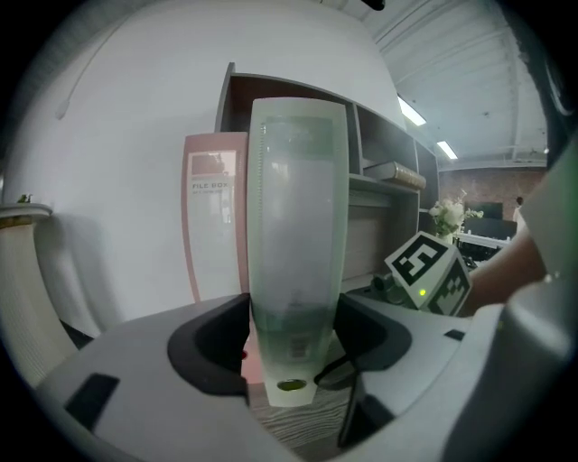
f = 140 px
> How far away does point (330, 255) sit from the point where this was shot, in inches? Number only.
2.7
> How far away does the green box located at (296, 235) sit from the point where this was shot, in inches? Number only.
2.6
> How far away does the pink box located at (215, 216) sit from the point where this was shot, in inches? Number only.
4.0
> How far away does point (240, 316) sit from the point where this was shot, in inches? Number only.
2.7
